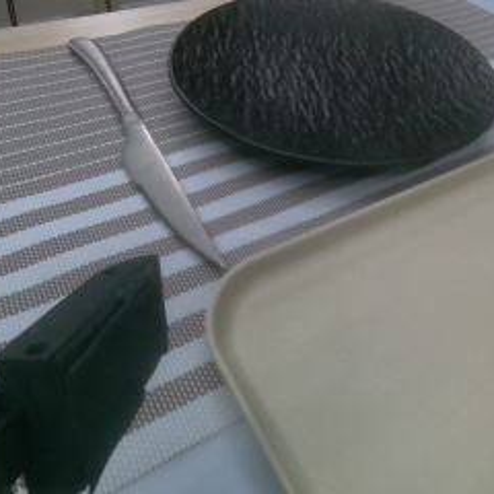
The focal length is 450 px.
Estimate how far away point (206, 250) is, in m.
0.207
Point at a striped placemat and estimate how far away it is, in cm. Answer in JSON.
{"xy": [42, 217], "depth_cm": 21.2}
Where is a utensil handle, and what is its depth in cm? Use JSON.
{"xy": [85, 46], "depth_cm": 30.6}
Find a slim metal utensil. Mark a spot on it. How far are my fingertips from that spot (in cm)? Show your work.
Where the fingertips would meet: at (349, 276), depth: about 11.4 cm
Slim metal utensil: at (145, 163), depth: about 24.2 cm
Ahead = object depth - fingertip depth = 24.2 - 11.4 = 12.8 cm
Right of the fingertips: about -10.0 cm
Down from the fingertips: about -5.3 cm
Total distance = sqrt(ahead^2 + right^2 + down^2) = sqrt(12.8^2 + (-10.0)^2 + (-5.3)^2) = 17.1 cm
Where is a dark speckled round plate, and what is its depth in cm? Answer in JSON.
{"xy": [338, 81], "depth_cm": 29.7}
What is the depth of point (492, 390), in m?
0.176
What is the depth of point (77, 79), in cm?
28.9
